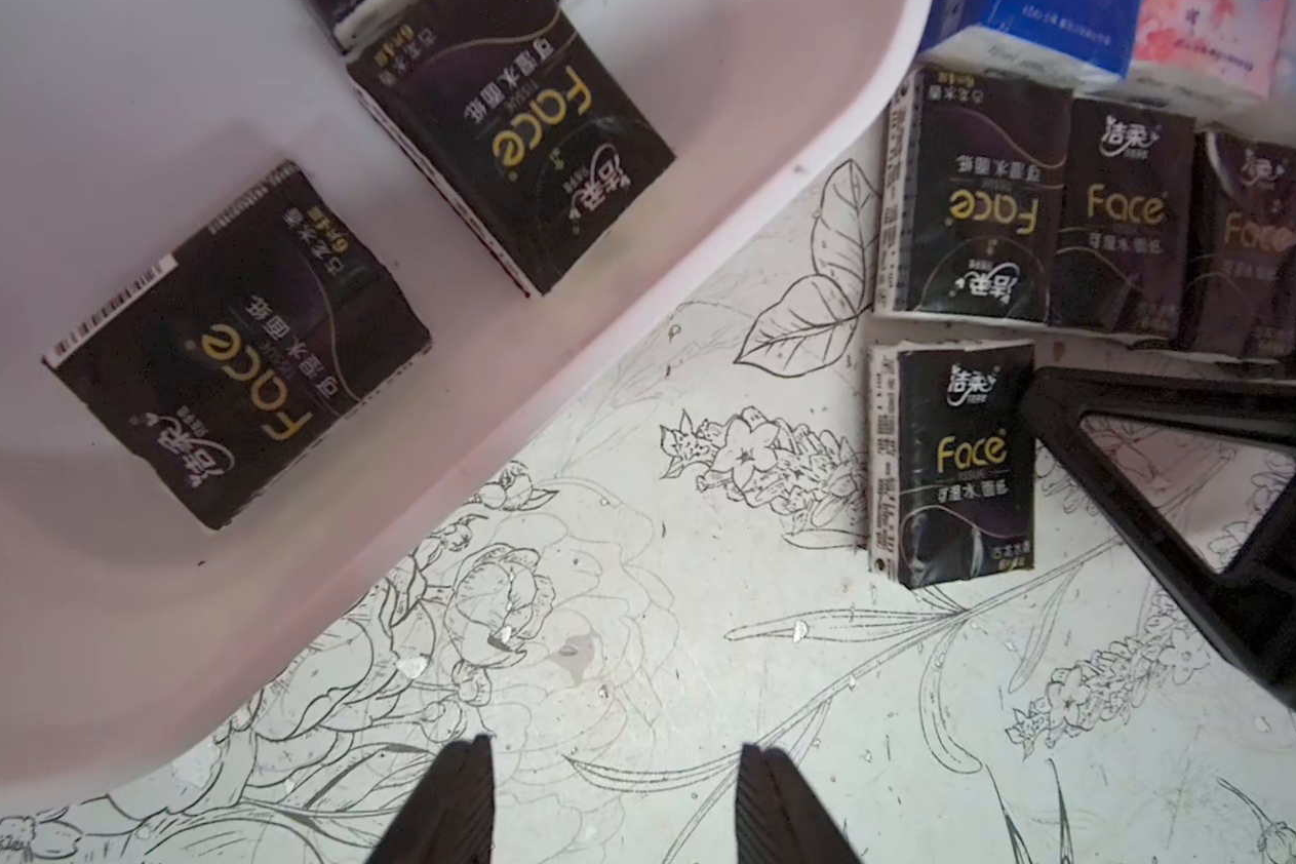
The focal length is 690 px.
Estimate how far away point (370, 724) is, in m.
0.18
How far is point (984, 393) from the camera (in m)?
0.19
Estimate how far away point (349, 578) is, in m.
0.12
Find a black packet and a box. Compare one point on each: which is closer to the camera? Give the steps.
Black packet: at (265, 324), depth ~ 14.6 cm
Box: at (976, 141), depth ~ 18.5 cm
Compare the depths: 14.6 < 18.5
Closer to the camera: black packet
